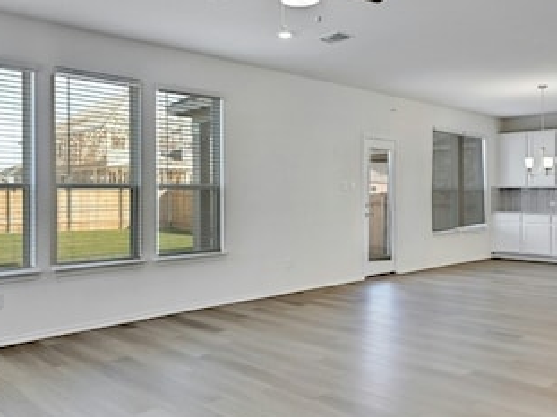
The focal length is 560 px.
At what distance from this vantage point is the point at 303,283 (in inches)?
280

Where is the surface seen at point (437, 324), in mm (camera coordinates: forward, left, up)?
(5342, -1492, -1088)

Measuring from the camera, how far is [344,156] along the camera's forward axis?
25.1 feet

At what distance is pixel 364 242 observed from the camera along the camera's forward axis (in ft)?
26.1

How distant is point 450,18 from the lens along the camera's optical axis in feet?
15.6

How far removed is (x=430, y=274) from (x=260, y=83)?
13.4 feet

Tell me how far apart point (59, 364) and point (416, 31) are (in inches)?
162

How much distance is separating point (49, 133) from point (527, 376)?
4148 millimetres

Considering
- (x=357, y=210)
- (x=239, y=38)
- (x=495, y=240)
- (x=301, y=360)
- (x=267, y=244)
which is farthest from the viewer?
(x=495, y=240)

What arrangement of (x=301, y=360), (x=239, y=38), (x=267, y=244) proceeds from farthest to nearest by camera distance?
(x=267, y=244) → (x=239, y=38) → (x=301, y=360)

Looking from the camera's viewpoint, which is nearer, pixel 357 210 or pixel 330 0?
pixel 330 0

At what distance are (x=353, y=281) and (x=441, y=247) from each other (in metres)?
2.50

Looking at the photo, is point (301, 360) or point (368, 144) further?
point (368, 144)

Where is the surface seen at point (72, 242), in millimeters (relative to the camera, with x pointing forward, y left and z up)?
(4967, 1849, -301)

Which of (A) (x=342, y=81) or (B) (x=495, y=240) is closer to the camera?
(A) (x=342, y=81)

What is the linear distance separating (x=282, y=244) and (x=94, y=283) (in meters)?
2.45

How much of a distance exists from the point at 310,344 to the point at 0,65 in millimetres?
3400

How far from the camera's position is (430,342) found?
472cm

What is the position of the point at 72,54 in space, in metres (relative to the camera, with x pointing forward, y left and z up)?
(4.88, 1.84, 1.37)

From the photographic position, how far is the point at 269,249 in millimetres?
6677

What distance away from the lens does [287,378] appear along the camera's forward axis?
3.79 metres

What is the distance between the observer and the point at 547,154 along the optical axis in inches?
390

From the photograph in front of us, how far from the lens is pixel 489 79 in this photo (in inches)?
284
